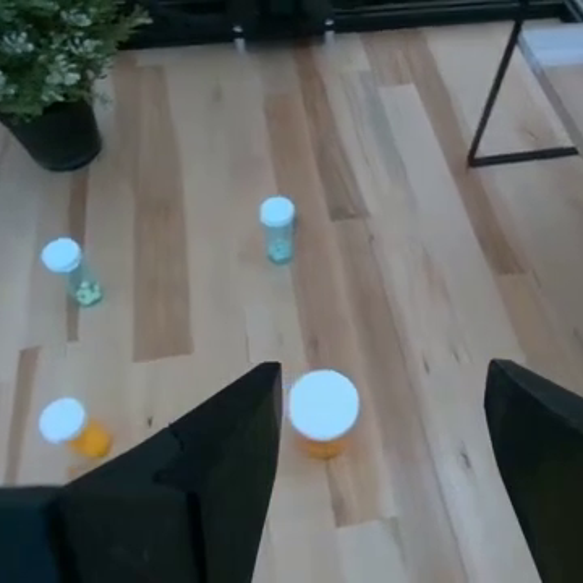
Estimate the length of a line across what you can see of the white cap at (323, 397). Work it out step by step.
Real size: about 4.5 cm
Endpoints: (323, 370), (323, 441)
Apparent size = 441 - 370 = 71 px
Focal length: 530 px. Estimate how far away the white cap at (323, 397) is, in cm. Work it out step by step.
Depth = focal length * real size / apparent size = 530 * 4.5 / 71 = 33.6 cm
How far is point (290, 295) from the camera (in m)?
0.45
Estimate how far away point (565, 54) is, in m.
0.40
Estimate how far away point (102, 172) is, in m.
0.51
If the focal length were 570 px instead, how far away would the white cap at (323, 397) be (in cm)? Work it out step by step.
Depth = focal length * real size / apparent size = 570 * 4.5 / 71 = 36.1 cm
